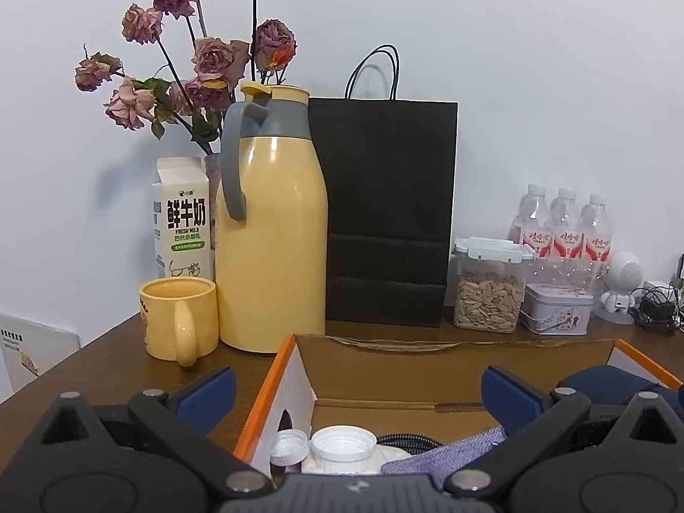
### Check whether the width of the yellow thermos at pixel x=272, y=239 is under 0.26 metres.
Yes.

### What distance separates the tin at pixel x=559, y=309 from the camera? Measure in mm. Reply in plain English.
The tin at pixel x=559, y=309 appears at a camera distance of 534 millimetres.

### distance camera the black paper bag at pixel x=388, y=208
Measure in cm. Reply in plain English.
The estimated depth of the black paper bag at pixel x=388, y=208 from the camera is 54.5 centimetres.

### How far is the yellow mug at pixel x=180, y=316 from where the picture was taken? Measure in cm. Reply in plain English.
The range from the camera to the yellow mug at pixel x=180, y=316 is 36.2 centimetres.

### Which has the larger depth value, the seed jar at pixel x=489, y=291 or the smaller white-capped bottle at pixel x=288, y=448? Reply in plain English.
Of the seed jar at pixel x=489, y=291 and the smaller white-capped bottle at pixel x=288, y=448, the more distant from the viewpoint is the seed jar.

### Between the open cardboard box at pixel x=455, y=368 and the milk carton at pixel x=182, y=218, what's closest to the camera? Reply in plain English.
Comparing how far the open cardboard box at pixel x=455, y=368 and the milk carton at pixel x=182, y=218 are from the camera, the nearer is the open cardboard box.

